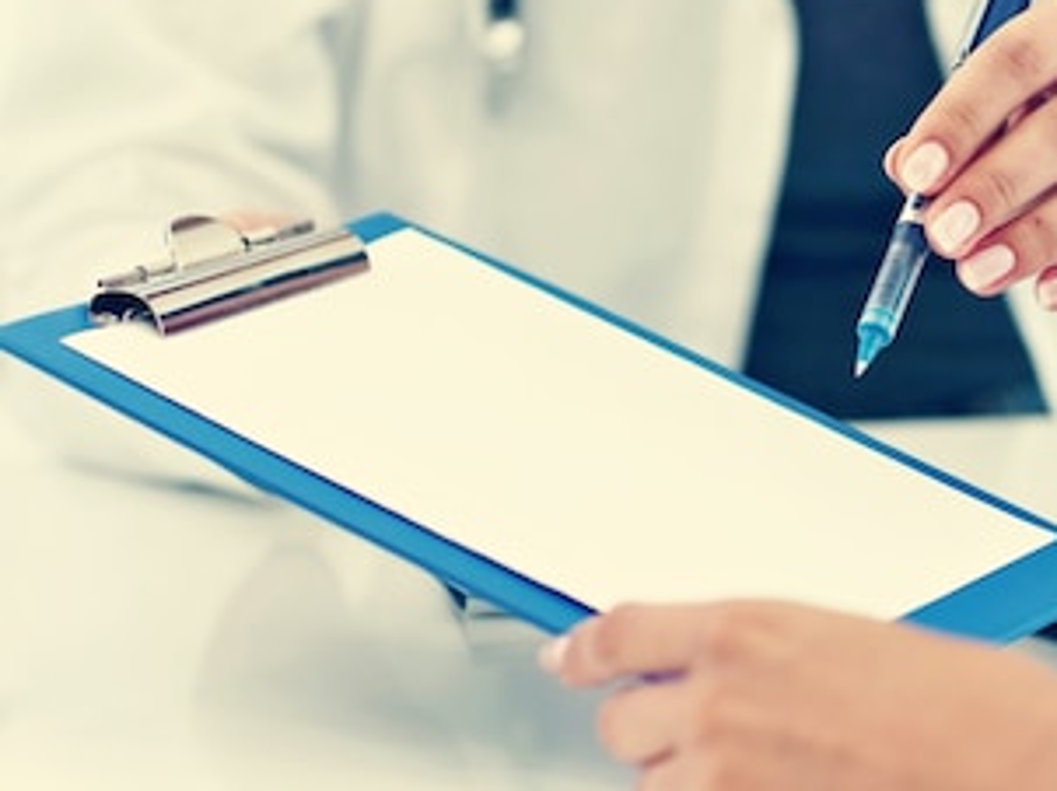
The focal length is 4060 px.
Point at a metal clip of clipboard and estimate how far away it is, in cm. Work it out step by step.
Pixel: (225, 271)
Opposite edges: (92, 302), (362, 243)
Size in pixels = √((362 − 92)² + (302 − 243)²) = 276 px
True size ≈ 7.5 cm
Distance from the camera = focal length × true size ÷ size in pixels = 4060 × 7.5 ÷ 276 = 110.3 cm
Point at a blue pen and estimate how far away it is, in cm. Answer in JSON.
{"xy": [915, 208], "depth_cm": 117.2}
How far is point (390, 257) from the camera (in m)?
1.160
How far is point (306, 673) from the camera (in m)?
1.098
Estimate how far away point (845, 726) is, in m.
0.942
